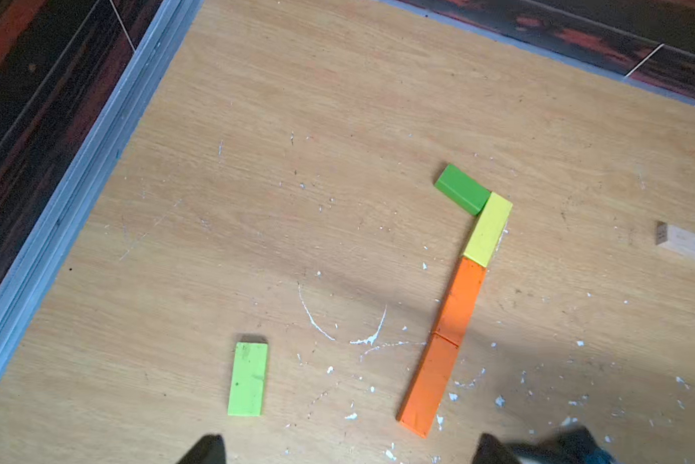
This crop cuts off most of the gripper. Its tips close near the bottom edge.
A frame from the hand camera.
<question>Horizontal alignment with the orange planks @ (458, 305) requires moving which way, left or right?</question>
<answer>Right.</answer>
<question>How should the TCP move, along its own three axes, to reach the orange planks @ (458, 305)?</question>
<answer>Right 12.7 cm, down 11.4 cm and forward 23.9 cm.</answer>
